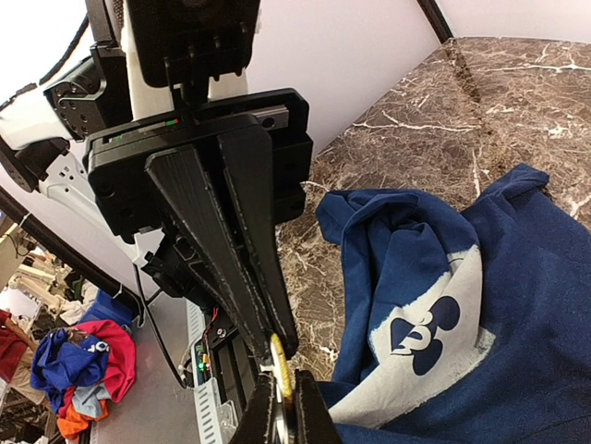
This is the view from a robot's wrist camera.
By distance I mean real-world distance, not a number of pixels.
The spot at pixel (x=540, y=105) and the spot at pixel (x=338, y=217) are 13 in apart.
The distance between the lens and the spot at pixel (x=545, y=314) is 7 in.
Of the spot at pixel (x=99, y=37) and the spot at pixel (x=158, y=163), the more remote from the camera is the spot at pixel (x=99, y=37).
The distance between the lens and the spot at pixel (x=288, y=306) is 4 in.
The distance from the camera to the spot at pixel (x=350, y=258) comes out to 12 in.
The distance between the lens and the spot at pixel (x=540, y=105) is 12 in.
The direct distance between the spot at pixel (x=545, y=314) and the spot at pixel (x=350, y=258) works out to 7 in.
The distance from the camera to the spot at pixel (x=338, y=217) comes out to 15 in.
